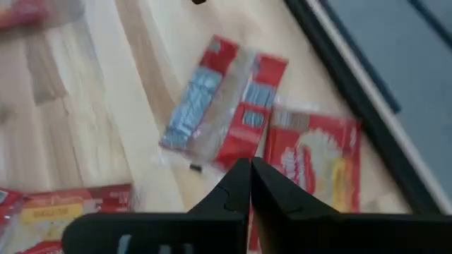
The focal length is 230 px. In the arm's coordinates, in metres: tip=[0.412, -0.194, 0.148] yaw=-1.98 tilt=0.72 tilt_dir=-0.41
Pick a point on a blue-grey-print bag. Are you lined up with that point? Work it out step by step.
Blue-grey-print bag: pixel (222, 106)
Spot straight below the gripper: (237, 194)
Offset right in the image: about -0.017 m
Offset up in the image: about 0.106 m
Image right, in the arm's axes = (cos(yaw), sin(yaw)) = (cos(-1.98), sin(-1.98)) = (-0.398, -0.917)
Image up, in the arm's axes = (-sin(yaw), cos(yaw)) = (0.917, -0.398)
Move = offset right * image right + offset up * image up = -0.017 * (-0.398, -0.917) + 0.106 * (0.917, -0.398) = (0.104, -0.027) m
New position = tip + move = (0.412, -0.194) + (0.104, -0.027) = (0.516, -0.221) m
Distance to move = sqrt(0.104^2 + (-0.027)^2) = 0.107 m
Lined up (within 0.02 m)? 0.107 >= 0.02, so no
